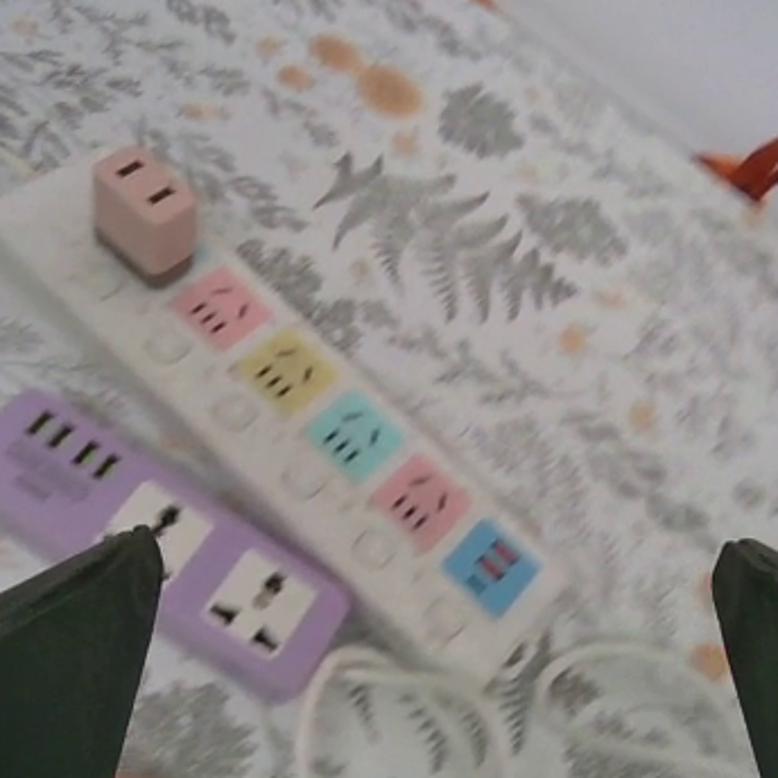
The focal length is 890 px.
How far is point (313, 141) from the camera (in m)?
0.51
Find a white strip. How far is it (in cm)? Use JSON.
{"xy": [308, 435], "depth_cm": 38.9}
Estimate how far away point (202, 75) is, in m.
0.50
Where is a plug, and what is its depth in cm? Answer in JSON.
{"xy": [143, 209], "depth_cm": 35.9}
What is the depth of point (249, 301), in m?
0.41
